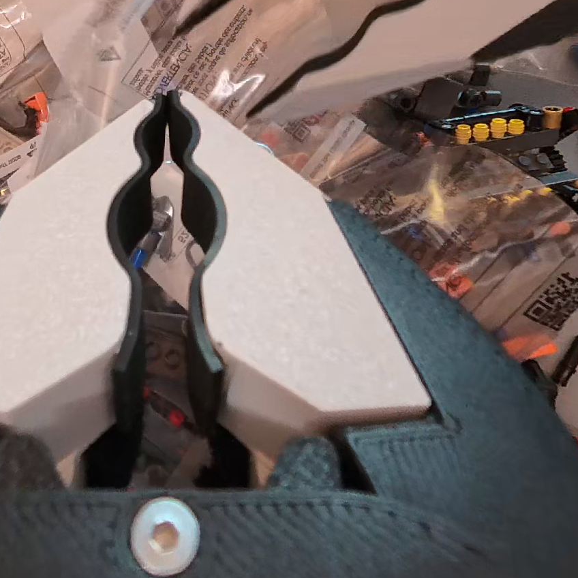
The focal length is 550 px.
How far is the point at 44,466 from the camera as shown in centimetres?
5.9

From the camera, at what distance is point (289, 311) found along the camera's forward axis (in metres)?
0.080

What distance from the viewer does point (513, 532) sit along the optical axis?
6.6cm

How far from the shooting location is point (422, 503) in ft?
0.217
